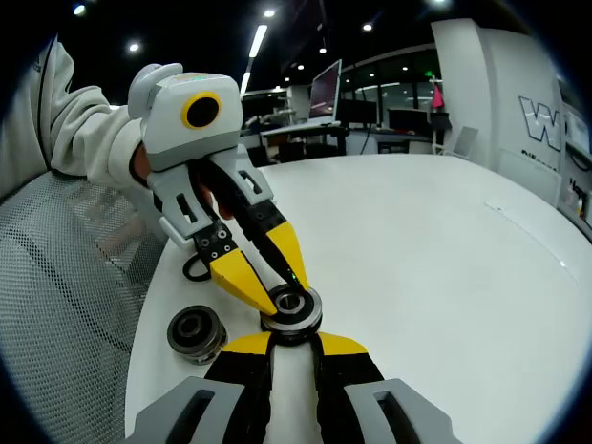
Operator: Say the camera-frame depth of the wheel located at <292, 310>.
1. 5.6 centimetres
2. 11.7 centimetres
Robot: 2.
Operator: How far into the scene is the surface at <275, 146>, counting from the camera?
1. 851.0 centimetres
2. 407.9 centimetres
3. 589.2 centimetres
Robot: 2.
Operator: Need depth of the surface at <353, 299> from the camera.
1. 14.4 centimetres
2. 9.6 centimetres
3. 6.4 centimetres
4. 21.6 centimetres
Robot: 1.
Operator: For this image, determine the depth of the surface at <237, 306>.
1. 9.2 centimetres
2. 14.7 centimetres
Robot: 2.
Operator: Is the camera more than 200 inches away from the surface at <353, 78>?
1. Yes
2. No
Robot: 2.
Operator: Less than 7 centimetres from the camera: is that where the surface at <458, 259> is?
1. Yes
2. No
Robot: 2.
